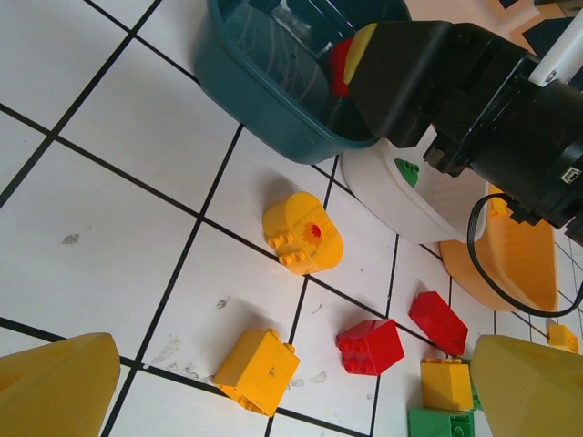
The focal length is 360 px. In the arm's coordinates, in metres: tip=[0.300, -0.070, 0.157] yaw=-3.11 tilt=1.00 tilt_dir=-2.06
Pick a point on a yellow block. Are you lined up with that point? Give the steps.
Yellow block: pixel (256, 373)
Where the gripper would land if it went straight down: (134, 352)
Error right in the picture ≈ 0.063 m
Error up in the picture ≈ -0.011 m
Picture right, in the arm's axes = (cos(yaw), sin(yaw)) = (cos(-3.11), sin(-3.11)) = (-1.000, -0.032)
Picture up, in the arm's axes = (-sin(yaw), cos(yaw)) = (0.032, -1.000)
Move = error right · picture right + error up · picture up = 0.063 · (-1.000, -0.032) + (-0.011) · (0.032, -1.000) = (-0.063, 0.009) m
Target = tip + move = (0.300, -0.070) + (-0.063, 0.009) = (0.237, -0.061) m
Length of the move = √((-0.063)² + 0.009²) = 0.064 m
Lined up (within 0.02 m)? 0.064 ≥ 0.02, so no
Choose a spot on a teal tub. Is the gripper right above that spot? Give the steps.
Teal tub: pixel (261, 50)
Where the gripper would land if it went straight down: (134, 352)
Error right in the picture ≈ 0.070 m
Error up in the picture ≈ 0.258 m
Picture right, in the arm's axes = (cos(yaw), sin(yaw)) = (cos(-3.11), sin(-3.11)) = (-1.000, -0.032)
Picture up, in the arm's axes = (-sin(yaw), cos(yaw)) = (0.032, -1.000)
Move = error right · picture right + error up · picture up = 0.070 · (-1.000, -0.032) + 0.258 · (0.032, -1.000) = (-0.062, -0.260) m
Target = tip + move = (0.300, -0.070) + (-0.062, -0.260) = (0.238, -0.330) m
Length of the move = √((-0.062)² + (-0.260)²) = 0.267 m
Lined up (within 0.02 m)? 0.267 ≥ 0.02, so no
